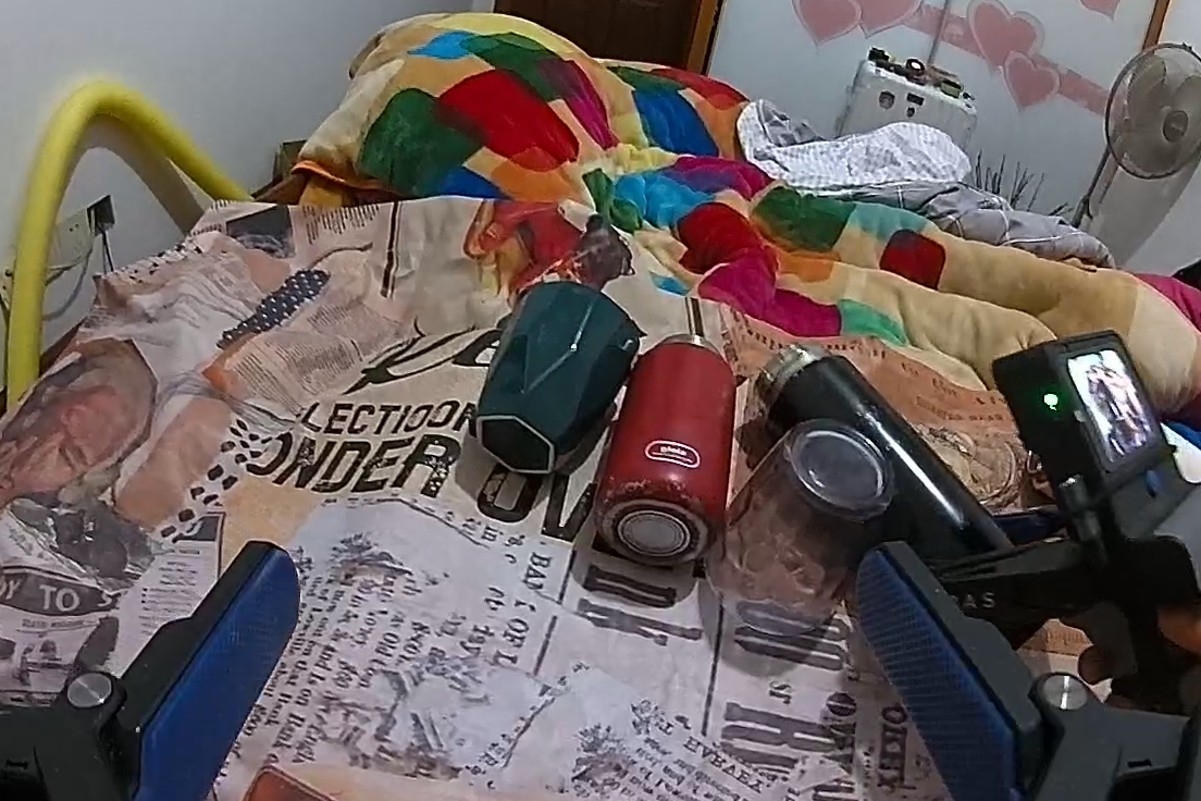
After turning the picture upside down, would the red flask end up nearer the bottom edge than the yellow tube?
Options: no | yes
no
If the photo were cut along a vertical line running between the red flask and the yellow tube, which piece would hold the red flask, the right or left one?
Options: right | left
right
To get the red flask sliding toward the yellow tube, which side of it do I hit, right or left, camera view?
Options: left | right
right
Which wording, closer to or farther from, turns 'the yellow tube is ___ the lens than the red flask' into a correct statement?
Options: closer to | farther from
farther from
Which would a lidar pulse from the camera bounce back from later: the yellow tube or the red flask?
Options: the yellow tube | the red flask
the yellow tube
